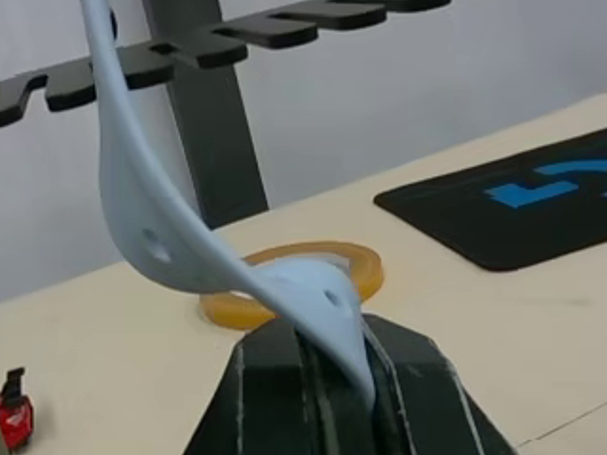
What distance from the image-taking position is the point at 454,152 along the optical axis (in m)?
0.72

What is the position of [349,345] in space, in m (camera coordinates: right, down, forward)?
(0.004, 0.011, 0.072)

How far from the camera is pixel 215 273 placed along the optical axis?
70 mm

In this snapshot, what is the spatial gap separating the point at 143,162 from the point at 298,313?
0.02 meters

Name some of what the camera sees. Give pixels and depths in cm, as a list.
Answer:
- pale blue-grey flexible strap (169, 194): 6.8 cm

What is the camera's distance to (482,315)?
39.6 cm

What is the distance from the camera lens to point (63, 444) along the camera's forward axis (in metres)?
0.36

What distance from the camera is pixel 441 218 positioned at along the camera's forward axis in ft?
1.79

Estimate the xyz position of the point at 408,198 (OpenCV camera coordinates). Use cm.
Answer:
(8.4, -2.3, 61.7)

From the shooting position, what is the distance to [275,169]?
822 millimetres

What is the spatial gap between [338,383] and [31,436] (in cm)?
34.8

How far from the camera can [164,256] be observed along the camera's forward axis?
0.07 m

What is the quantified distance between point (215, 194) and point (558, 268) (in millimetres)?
418

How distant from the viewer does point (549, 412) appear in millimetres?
298

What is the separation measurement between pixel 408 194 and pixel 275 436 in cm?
56.9
